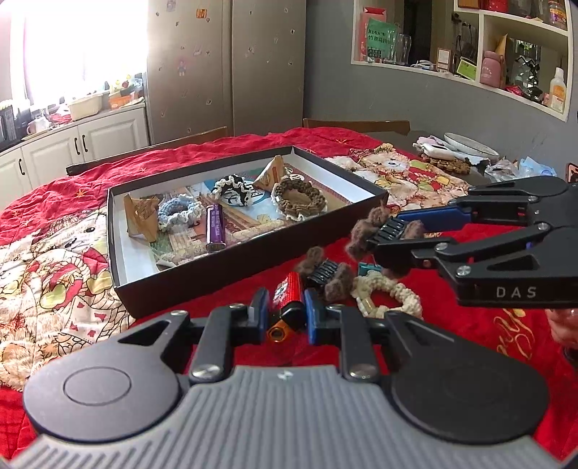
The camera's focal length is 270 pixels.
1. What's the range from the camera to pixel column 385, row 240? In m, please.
Around 0.170 m
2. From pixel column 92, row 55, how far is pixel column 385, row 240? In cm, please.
Around 228.8 cm
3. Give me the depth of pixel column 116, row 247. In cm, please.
Around 24.8 cm
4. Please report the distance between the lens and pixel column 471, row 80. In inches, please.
Around 28.8 in
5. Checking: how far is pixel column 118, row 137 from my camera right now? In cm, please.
Around 137.5 cm
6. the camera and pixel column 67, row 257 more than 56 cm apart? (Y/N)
N
